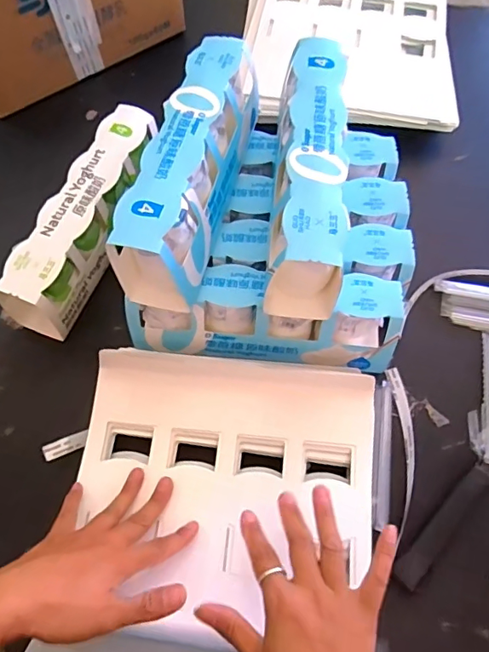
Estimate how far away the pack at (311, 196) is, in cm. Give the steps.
Edges: (324, 38), (302, 319)
Actual size ≈ 27.1 cm
Apparent size = √((324 − 302)² + (319 − 38)²) = 282 px
Focal length ≈ 500 px
Depth = focal length × actual size / apparent size = 500 × 27.1 / 282 = 48.0 cm
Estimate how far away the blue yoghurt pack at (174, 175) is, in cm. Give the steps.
Edges: (226, 36), (136, 303)
Actual size ≈ 28.0 cm
Apparent size = √((226 − 136)² + (303 − 36)²) = 282 px
Depth = focal length × actual size / apparent size = 500 × 28.0 / 282 = 49.6 cm
